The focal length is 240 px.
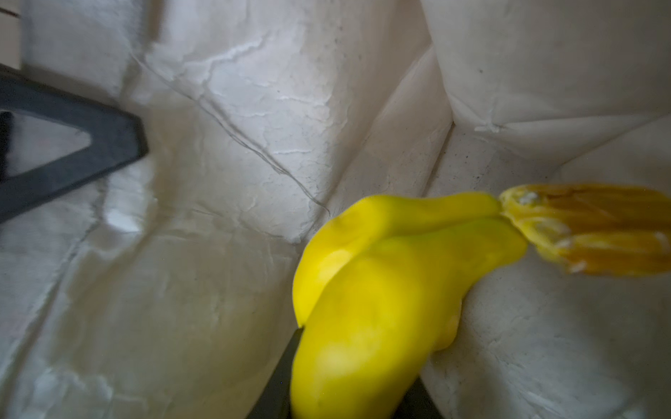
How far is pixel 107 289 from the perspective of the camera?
0.103 meters

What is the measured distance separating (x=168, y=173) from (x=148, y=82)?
0.034 meters

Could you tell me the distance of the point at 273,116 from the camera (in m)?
0.111

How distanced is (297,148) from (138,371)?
0.118 metres

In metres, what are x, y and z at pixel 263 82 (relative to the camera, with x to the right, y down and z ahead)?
(-0.029, -0.049, 0.099)

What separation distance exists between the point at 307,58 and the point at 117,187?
0.089m

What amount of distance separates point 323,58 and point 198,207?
0.296 feet

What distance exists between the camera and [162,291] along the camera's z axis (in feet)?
0.386

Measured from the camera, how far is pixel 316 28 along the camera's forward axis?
0.277 feet

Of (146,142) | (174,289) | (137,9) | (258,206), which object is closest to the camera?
(137,9)

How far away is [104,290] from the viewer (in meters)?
0.102

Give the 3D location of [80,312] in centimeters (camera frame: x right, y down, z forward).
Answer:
(-9.8, 3.7, 9.7)

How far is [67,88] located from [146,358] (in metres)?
0.105

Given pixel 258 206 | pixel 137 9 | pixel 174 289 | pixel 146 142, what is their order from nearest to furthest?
pixel 137 9 < pixel 146 142 < pixel 174 289 < pixel 258 206

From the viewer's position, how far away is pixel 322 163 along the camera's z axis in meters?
0.137

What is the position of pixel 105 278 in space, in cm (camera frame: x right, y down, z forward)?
(-9.3, 2.6, 10.2)

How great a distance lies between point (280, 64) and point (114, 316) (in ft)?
0.390

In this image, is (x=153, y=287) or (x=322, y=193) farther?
(x=322, y=193)

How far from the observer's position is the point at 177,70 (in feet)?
0.307

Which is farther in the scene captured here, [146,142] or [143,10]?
[146,142]

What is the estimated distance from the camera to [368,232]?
0.079 metres

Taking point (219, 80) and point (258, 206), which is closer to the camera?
point (219, 80)

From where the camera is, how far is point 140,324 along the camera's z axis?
0.111m
